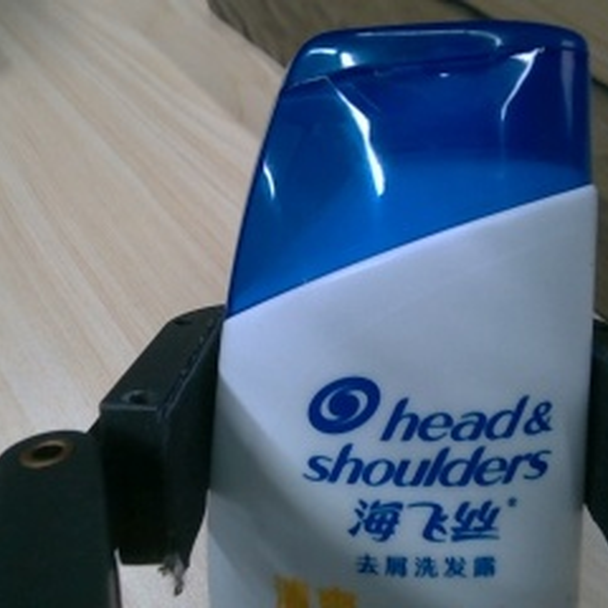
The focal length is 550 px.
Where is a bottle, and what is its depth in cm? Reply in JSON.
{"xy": [404, 386], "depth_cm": 7.5}
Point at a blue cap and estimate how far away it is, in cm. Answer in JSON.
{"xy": [426, 135], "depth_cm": 7.4}
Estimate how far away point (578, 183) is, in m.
0.07
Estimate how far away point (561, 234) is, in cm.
7.4
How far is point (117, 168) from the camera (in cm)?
22.9
